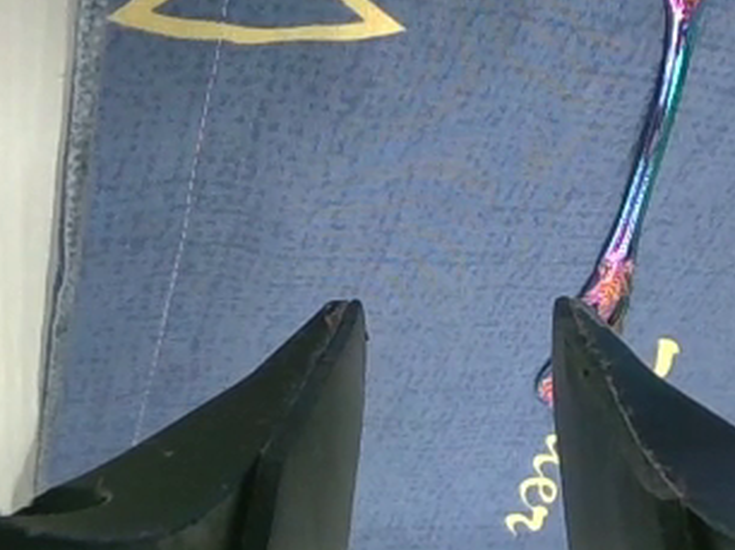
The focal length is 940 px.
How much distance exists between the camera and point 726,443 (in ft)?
0.286

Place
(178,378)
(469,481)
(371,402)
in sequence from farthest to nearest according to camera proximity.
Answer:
(469,481), (371,402), (178,378)

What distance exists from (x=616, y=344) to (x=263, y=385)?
4.6 centimetres

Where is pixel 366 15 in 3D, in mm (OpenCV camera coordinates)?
(0, -47, 167)

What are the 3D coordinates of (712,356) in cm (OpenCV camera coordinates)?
(9.9, 2.3, 26.3)

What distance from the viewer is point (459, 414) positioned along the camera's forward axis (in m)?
0.259

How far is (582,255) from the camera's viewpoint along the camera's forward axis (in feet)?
0.733

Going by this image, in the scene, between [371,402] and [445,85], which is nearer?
[445,85]

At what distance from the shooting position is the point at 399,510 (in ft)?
0.937

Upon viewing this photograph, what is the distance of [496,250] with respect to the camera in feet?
0.707

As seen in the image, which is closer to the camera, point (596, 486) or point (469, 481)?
point (596, 486)

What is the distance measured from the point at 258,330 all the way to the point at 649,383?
0.129m

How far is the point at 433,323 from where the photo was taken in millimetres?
230

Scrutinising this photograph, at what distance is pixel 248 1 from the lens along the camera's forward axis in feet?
0.528

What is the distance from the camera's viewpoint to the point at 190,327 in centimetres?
21.6

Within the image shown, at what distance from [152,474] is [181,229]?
11.6 cm

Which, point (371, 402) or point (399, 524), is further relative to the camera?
point (399, 524)

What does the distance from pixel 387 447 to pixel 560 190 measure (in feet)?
0.310

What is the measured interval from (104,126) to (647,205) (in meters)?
0.121

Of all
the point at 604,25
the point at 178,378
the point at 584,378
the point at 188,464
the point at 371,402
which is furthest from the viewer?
the point at 371,402

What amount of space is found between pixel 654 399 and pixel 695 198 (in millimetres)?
129

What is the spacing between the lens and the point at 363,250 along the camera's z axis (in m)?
0.208

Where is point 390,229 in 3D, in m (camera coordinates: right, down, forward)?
(0.005, -0.010, 0.205)
